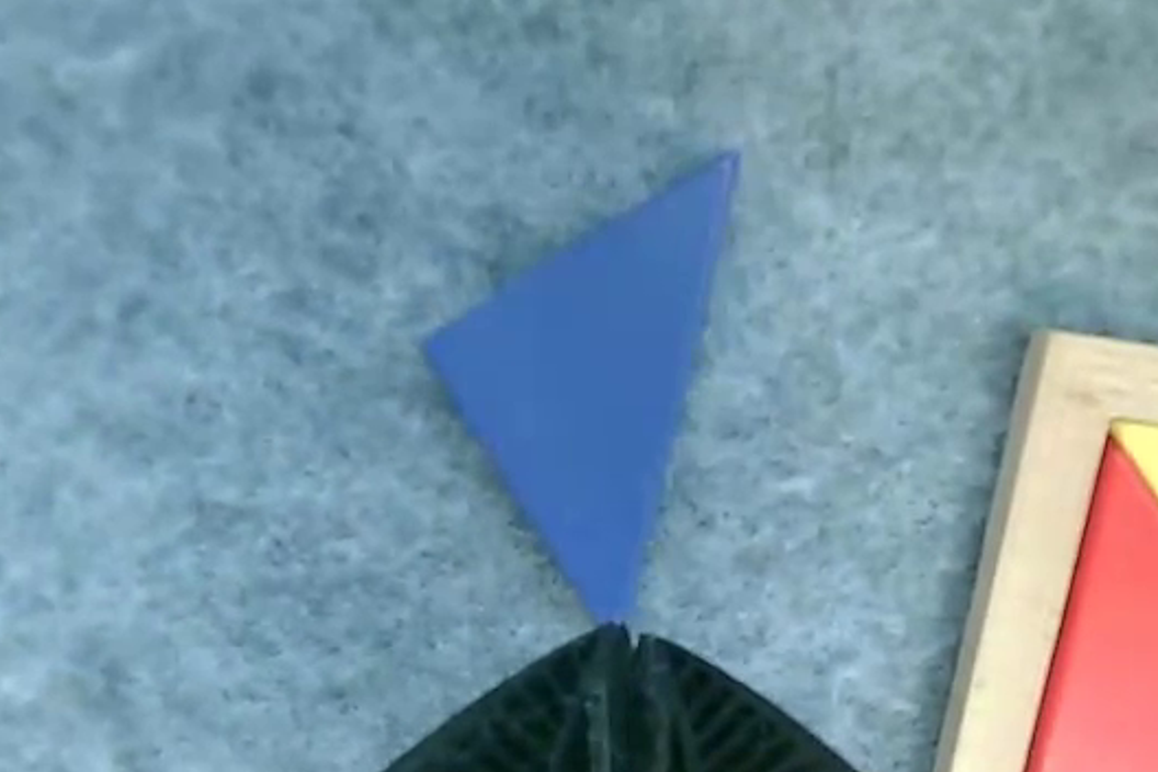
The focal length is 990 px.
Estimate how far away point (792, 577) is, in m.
0.14
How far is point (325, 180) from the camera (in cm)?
13.2
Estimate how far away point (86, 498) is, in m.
0.14
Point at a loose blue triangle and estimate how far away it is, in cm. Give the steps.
Pixel: (591, 373)
Opposite edges: (439, 327), (685, 391)
Span in pixels = √((685 − 439)² + (391 − 327)²) = 254 px
Physical span ≈ 3.4 cm
Depth = focal length × physical span ÷ span in pixels = 990 × 3.4 ÷ 254 = 13.3 cm
